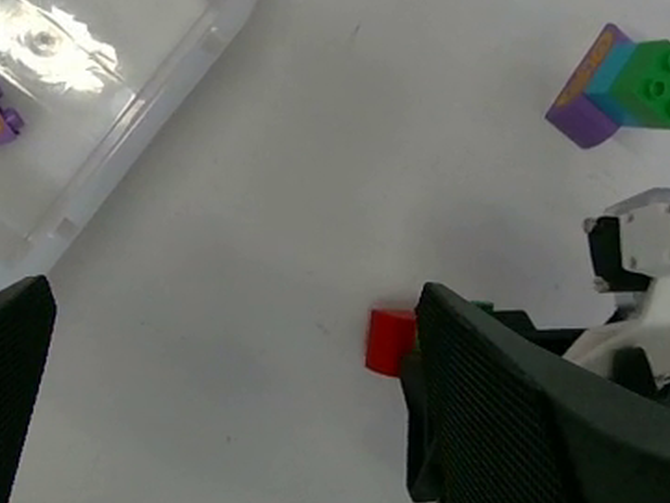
To increase the gap between the green lego seen at x=657, y=88 and the red lego seen at x=394, y=325 by moving only the green lego seen at x=657, y=88, do I sweep it left or right in the image? -> right
In pixel coordinates, is x of the green lego seen at x=657, y=88 minus x of the red lego seen at x=394, y=325 negative or positive? -> positive
